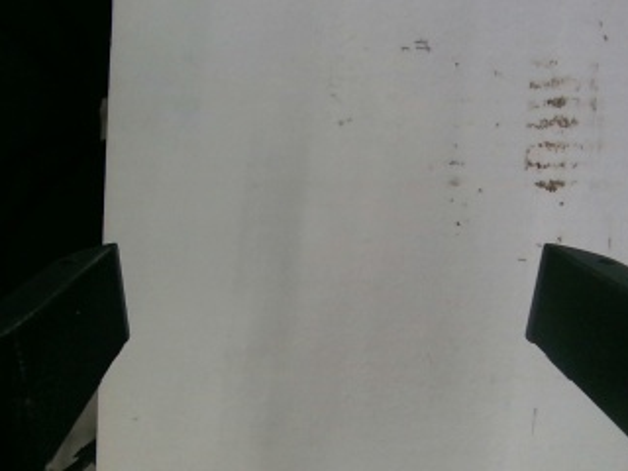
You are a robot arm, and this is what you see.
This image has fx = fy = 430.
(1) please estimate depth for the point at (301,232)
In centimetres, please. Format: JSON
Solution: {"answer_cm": 22.5}
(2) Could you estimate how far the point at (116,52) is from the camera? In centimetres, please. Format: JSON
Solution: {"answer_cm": 21.1}
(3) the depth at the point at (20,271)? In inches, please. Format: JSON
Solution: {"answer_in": 11.5}
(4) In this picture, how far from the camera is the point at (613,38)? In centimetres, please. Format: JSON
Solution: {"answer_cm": 24.2}
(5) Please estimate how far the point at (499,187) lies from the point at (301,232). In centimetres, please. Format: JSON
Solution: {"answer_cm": 11.0}
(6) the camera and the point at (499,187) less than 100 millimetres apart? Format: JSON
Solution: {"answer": false}
